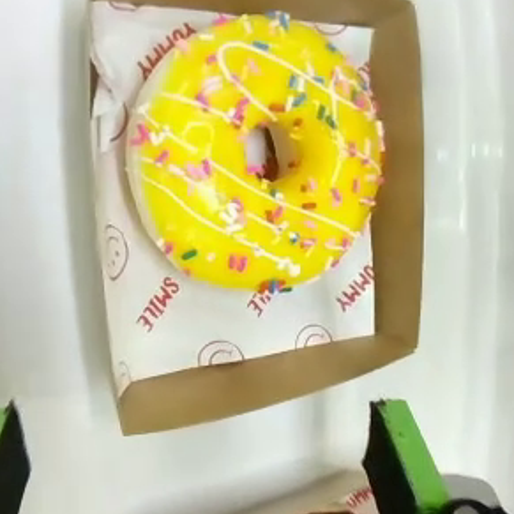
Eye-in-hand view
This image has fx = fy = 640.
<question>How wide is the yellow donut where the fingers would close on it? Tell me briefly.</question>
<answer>Roughly 0.089 meters.</answer>
